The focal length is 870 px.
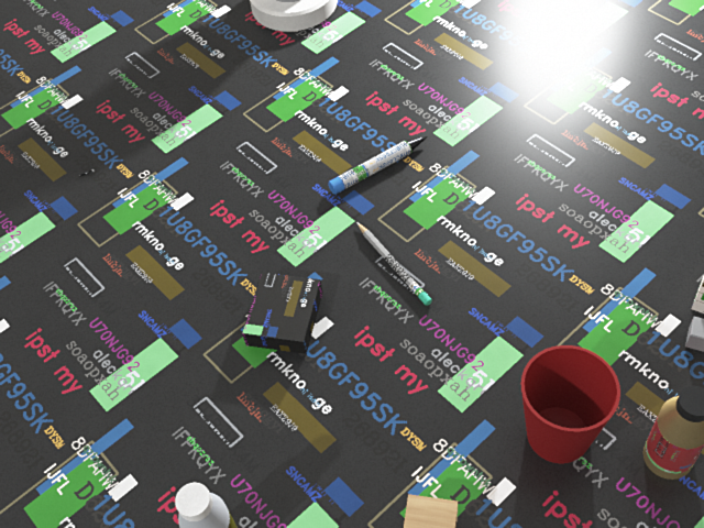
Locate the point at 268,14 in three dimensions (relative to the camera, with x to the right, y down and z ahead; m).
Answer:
(-0.123, -0.369, 1.294)

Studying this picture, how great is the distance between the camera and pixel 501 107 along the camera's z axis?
1183 millimetres

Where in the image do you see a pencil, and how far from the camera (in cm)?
[396, 266], 102.8 cm

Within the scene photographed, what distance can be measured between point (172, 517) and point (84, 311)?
0.948 feet

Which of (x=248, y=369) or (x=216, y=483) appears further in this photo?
(x=248, y=369)

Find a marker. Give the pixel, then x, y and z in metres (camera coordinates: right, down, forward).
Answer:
(374,165), at (0.029, -0.126, 1.117)

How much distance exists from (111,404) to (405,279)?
0.359 meters

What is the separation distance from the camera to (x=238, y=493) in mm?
887

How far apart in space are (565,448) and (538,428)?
0.038 m

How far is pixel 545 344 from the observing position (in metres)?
0.960

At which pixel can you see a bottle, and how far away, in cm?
(677, 435), 79.4 cm

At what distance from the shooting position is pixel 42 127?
1.233 m

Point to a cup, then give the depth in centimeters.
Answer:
(567,400), 89.9 centimeters

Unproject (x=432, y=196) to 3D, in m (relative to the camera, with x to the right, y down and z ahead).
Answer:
(0.102, -0.085, 1.100)

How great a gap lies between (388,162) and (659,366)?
0.417 meters

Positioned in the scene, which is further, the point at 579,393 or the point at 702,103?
the point at 702,103

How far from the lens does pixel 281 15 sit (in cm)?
128.7

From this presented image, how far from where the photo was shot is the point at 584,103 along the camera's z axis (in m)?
1.174

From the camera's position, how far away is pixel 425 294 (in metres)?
1.002

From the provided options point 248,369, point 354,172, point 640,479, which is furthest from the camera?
point 354,172

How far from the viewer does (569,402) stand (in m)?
0.899
